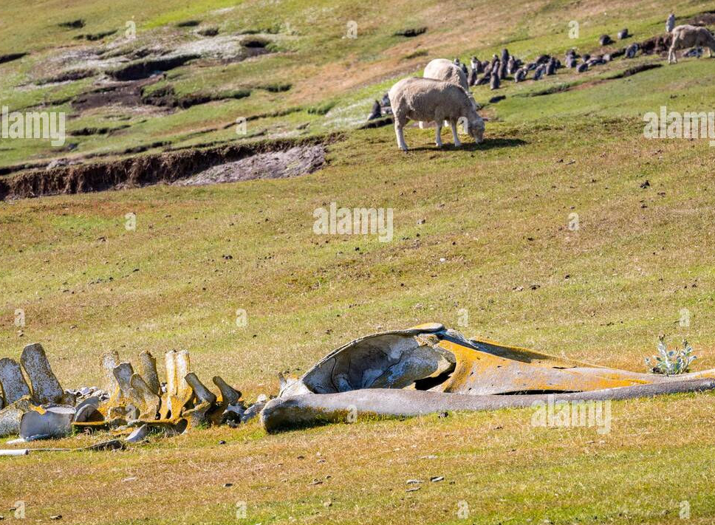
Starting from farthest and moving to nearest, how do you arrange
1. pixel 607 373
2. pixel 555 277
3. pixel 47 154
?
pixel 47 154, pixel 555 277, pixel 607 373

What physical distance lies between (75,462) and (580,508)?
9015 millimetres

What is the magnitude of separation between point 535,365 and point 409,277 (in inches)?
658

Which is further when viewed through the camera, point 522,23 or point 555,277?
point 522,23

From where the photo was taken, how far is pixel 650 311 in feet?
81.5

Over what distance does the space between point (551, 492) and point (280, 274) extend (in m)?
23.7

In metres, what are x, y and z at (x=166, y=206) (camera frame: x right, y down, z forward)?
(-8.03, -2.36, 46.05)

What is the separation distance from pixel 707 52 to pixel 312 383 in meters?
46.6

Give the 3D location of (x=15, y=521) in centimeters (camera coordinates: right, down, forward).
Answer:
(-412, 312, 1318)

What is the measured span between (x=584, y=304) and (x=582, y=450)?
14.3 metres

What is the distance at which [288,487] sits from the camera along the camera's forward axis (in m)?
13.2

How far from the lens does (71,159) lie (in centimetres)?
6728

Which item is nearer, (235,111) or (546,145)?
(546,145)

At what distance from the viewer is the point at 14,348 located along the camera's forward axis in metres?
31.0

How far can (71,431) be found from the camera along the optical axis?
19.0 m

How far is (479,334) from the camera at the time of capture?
25.2 m

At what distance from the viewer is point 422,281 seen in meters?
31.7

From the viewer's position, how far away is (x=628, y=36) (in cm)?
6378

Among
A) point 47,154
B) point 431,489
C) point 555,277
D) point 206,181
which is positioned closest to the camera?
point 431,489

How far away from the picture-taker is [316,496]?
495 inches

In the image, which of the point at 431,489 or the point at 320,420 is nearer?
the point at 431,489

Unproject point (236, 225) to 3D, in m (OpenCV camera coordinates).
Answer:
(-4.53, -1.39, 41.13)

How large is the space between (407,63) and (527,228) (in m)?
40.2
